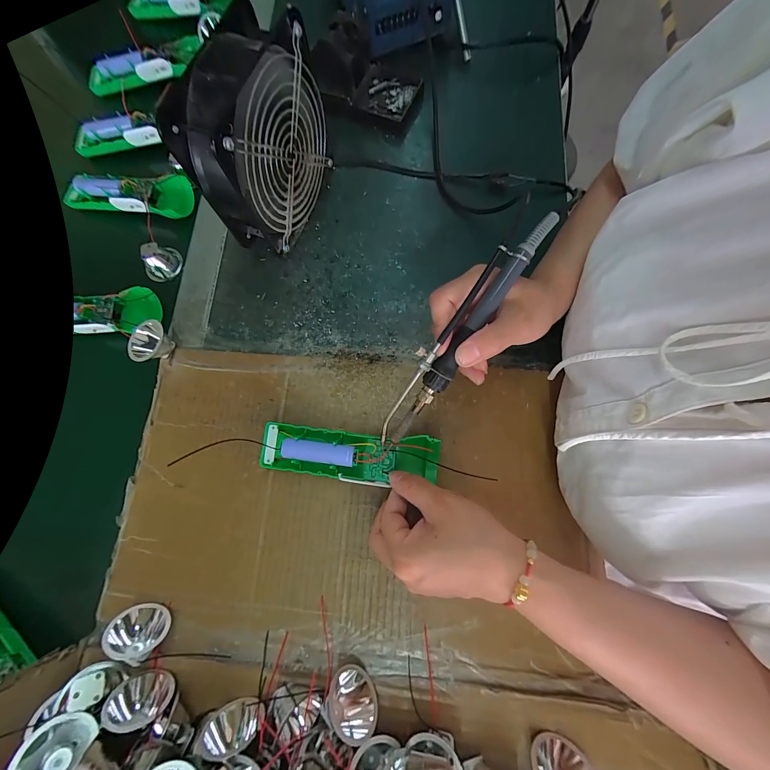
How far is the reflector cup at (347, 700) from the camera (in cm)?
24.3
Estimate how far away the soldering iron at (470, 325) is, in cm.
23.6
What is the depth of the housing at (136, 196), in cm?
35.5
